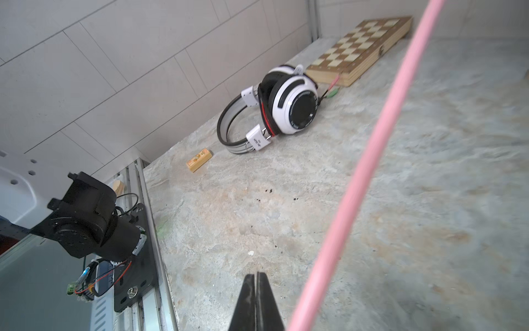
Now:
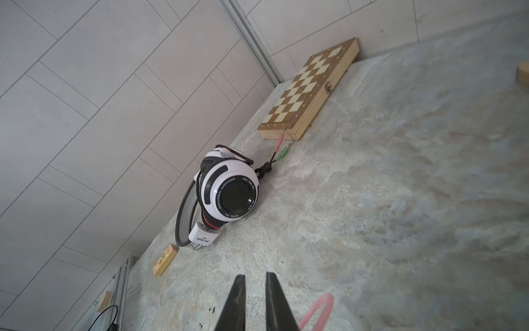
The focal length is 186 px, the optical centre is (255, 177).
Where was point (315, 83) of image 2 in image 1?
[371, 43]
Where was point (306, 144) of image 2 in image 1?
[356, 91]
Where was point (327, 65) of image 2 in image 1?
[383, 32]
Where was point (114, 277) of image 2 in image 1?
[120, 174]
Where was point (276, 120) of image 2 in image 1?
[329, 64]
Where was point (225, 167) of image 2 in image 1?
[302, 81]
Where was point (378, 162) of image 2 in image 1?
[422, 110]
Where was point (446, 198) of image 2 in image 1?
[471, 133]
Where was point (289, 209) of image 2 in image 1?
[342, 132]
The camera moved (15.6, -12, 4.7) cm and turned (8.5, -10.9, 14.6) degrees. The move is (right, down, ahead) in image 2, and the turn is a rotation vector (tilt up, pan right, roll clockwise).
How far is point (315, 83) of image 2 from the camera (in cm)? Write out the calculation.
Same point in image 1: (371, 43)
Lens distortion: small, but non-square pixels can throw off triangulation
Estimated depth ≈ 37.8 cm
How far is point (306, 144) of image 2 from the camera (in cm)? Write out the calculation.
Same point in image 1: (356, 91)
Lens distortion: small, but non-square pixels can throw off triangulation
Estimated depth ≈ 33.3 cm
